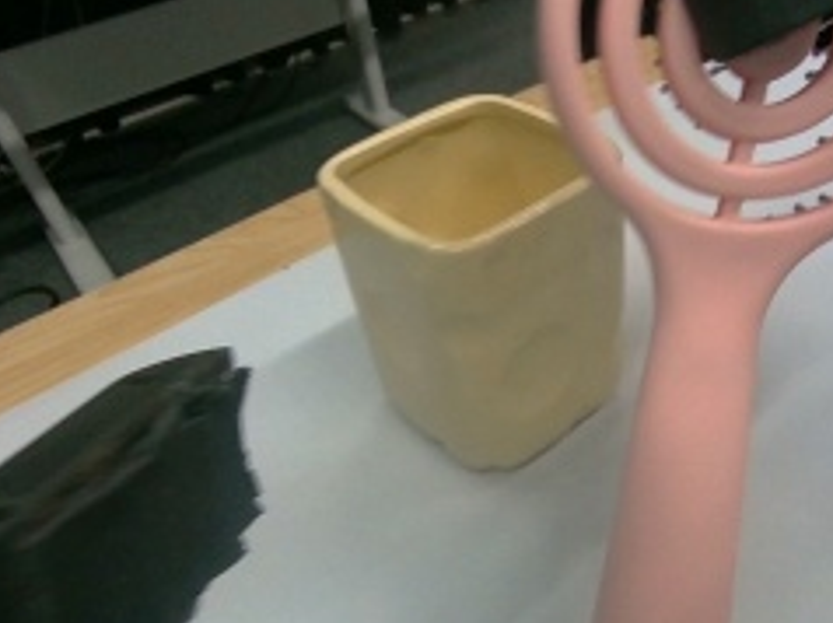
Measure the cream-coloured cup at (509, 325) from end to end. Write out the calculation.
True size ≈ 13.1 cm
Edges: (437, 110), (548, 442)
Size in the image = √((548 - 437)² + (442 - 110)²) = 350 px
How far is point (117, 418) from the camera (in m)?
0.07
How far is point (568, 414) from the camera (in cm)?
29.6
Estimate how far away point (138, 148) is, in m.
1.84
